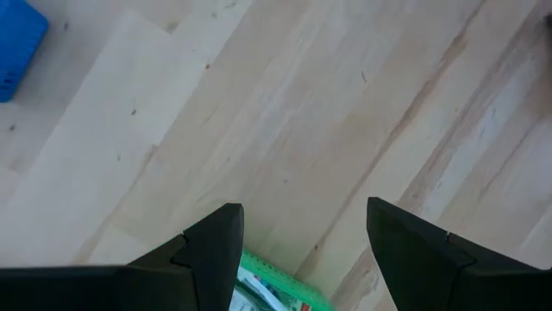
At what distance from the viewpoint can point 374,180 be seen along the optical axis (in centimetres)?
28.6

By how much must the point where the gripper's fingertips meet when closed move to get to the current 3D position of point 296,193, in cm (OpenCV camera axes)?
(0.8, 1.7, 17.5)

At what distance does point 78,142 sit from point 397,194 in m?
0.326

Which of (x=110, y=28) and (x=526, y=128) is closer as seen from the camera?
(x=110, y=28)

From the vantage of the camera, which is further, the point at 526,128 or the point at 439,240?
the point at 526,128

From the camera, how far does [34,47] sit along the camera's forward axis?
257 mm

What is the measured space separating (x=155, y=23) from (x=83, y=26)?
6.9cm

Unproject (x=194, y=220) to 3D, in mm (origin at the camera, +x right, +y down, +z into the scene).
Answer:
(-85, 63, 284)

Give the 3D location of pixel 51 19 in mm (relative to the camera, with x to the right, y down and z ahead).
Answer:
(-216, -132, 263)

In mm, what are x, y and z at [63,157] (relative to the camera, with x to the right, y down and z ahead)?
(-213, -1, 274)

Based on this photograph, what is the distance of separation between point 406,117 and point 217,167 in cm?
19.7

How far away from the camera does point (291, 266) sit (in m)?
0.291

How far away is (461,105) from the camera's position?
11.14 inches

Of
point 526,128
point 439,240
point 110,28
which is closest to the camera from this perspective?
point 439,240

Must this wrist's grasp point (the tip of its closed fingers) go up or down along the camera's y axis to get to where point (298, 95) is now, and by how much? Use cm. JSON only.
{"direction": "up", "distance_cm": 8.1}

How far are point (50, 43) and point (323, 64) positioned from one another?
0.864 feet

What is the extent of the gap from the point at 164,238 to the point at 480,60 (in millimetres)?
370

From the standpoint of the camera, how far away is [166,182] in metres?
0.280

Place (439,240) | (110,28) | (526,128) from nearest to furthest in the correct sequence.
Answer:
(439,240) → (110,28) → (526,128)

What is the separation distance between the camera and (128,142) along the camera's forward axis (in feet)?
0.902

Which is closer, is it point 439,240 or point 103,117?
point 439,240

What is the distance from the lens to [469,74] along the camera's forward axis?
281 millimetres

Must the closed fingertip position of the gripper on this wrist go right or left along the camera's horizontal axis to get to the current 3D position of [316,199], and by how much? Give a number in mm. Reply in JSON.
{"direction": "right", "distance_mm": 28}

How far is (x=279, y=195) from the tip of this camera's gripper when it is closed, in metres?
0.176

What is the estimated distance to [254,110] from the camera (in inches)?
10.88

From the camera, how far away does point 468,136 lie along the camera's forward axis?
286mm

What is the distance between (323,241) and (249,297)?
9.1 cm
